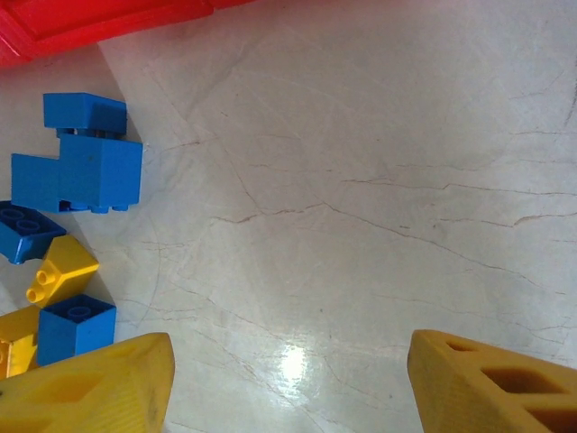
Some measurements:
The depth of the spot at (195,152) is 21.0 cm.
The distance between the camera and the spot at (256,50) comes out to 19.2 cm.
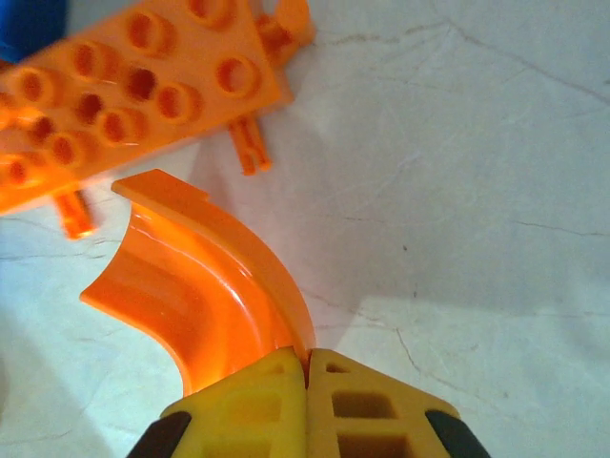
The depth of the spot at (324,126) is 10.4 cm.
The distance between the camera and the spot at (367,370) comes out to 7.8 cm.
